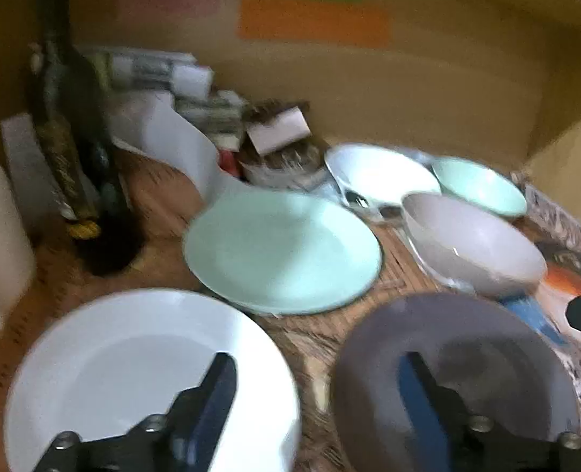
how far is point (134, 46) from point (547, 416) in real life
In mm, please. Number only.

607

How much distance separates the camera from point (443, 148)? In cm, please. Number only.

49.3

